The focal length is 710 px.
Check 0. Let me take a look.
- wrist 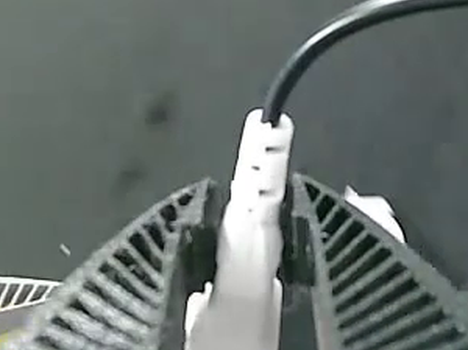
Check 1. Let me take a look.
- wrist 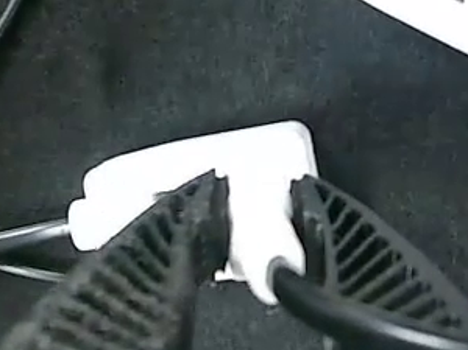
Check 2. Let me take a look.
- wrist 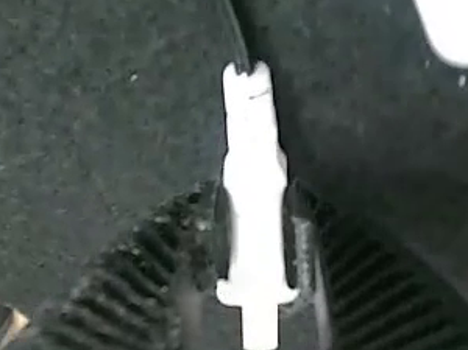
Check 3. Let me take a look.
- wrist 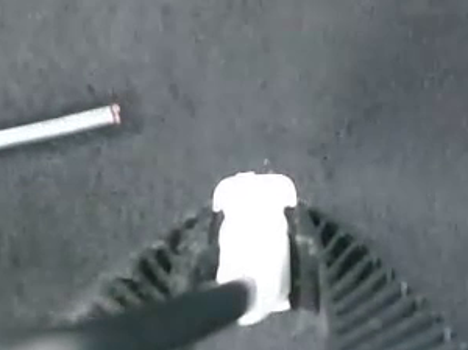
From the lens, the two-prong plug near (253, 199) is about 12.6cm away.
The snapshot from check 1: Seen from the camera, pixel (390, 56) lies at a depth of 14.6cm.
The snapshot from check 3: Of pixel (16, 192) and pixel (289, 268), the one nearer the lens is pixel (289, 268).
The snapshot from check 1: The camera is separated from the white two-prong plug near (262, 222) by 12.5cm.
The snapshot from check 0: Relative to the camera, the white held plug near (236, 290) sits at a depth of 12.3cm.
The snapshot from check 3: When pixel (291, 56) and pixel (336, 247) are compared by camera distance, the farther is pixel (291, 56).
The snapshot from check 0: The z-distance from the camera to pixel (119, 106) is 41.0cm.
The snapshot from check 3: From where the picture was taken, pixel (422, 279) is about 17.7cm away.
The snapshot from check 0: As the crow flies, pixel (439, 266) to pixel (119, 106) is 22.8cm.
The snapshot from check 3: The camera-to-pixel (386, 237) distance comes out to 17.5cm.
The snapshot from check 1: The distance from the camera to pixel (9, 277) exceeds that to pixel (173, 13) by 3.1cm.
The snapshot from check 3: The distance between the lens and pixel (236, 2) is 16.5cm.
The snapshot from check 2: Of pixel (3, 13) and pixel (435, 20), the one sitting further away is pixel (3, 13).
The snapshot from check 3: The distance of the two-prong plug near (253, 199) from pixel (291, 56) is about 5.3cm.
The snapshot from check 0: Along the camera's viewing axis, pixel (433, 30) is 30.7cm out.
